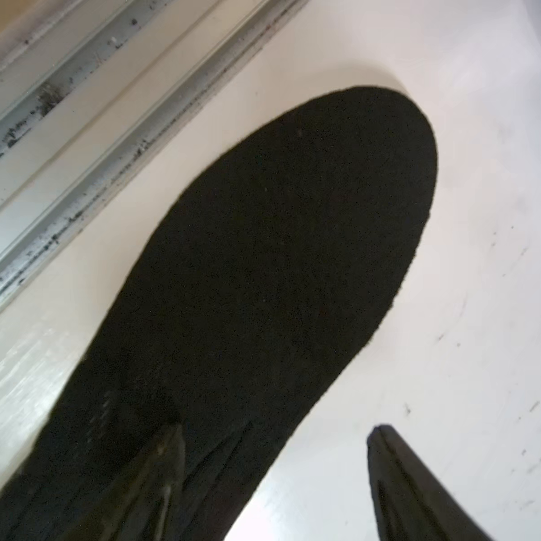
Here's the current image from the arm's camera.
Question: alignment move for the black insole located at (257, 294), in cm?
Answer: The sideways and vertical offset from the gripper's axis to the black insole located at (257, 294) is 0.7 cm left and 3.7 cm up.

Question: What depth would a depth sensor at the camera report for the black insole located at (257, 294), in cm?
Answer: Along the camera's viewing axis, the black insole located at (257, 294) is 9.7 cm out.

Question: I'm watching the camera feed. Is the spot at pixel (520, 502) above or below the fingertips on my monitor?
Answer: In the frame, the spot at pixel (520, 502) is below the fingertips.

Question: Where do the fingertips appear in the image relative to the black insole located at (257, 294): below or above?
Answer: The fingertips appear below the black insole located at (257, 294) in the image.

